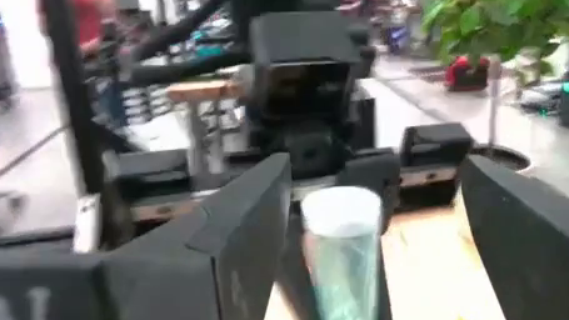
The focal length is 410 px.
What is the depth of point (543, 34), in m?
0.524
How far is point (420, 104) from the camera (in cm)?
423.5
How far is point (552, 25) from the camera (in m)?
0.520
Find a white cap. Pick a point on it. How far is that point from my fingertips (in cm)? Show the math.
Where the fingertips would meet: at (379, 178), depth ≈ 10.9 cm
White cap: at (342, 209), depth ≈ 14.1 cm
Ahead = object depth - fingertip depth = 14.1 - 10.9 = 3.2 cm
Right of the fingertips ≈ -1.0 cm
Down from the fingertips ≈ 1.6 cm
Distance = sqrt(ahead^2 + right^2 + down^2) = sqrt(3.2^2 + (-1.0)^2 + 1.6^2) = 3.7 cm
